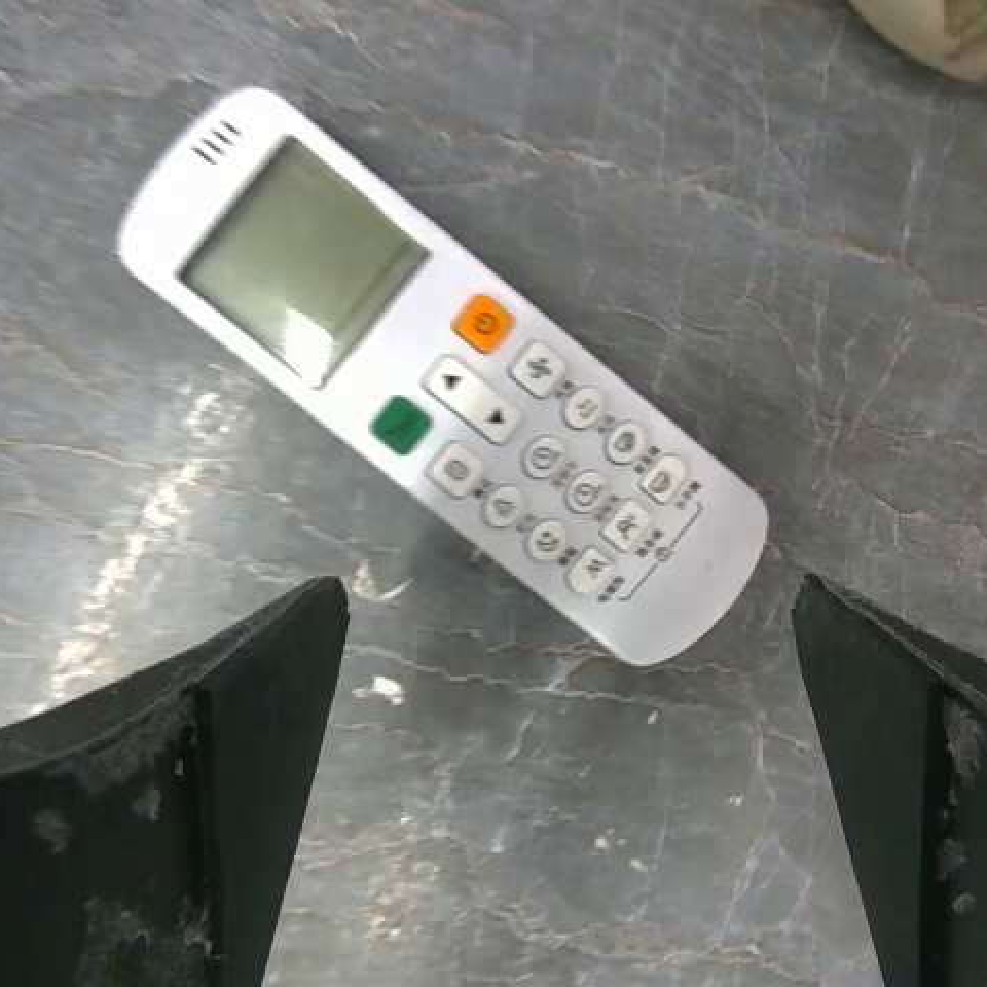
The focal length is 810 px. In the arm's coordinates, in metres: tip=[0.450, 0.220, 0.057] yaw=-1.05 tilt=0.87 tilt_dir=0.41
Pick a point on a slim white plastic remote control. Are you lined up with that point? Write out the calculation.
Slim white plastic remote control: at (260, 227)
Where the gripper would land, going straight down: (555, 580)
Gap right in the image ≈ -0.058 m
Gap up in the image ≈ 0.072 m
Image right, in the arm's axes = (cos(yaw), sin(yaw)) = (cos(-1.05), sin(-1.05)) = (0.498, -0.867)
Image up, in the arm's axes = (-sin(yaw), cos(yaw)) = (0.867, 0.498)
Move = gap right × image right + gap up × image up = -0.058 × (0.498, -0.867) + 0.072 × (0.867, 0.498) = (0.034, 0.086) m
Target = tip + move = (0.450, 0.220) + (0.034, 0.086) = (0.484, 0.306) m
Length of the move = √(0.034² + 0.086²) = 0.092 m
Lined up (within 0.02 m)? 0.092 ≥ 0.02, so no
